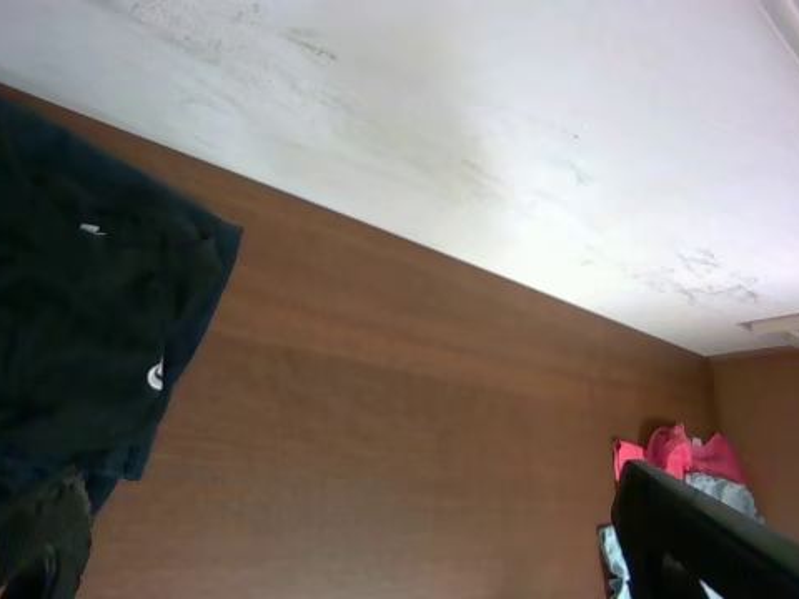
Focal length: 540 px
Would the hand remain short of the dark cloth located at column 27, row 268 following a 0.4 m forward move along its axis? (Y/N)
N.
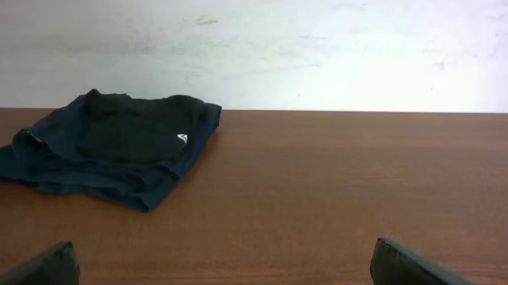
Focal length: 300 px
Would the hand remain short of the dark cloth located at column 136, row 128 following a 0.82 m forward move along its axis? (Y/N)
N.
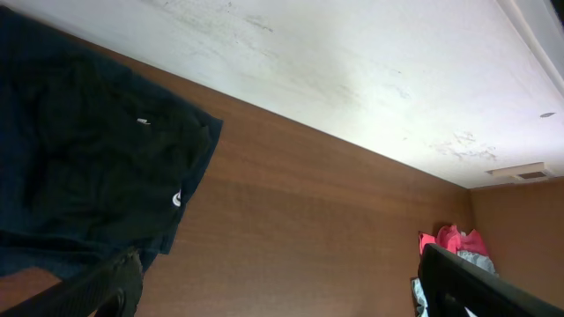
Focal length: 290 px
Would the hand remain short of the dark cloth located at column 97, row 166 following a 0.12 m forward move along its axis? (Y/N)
Y.
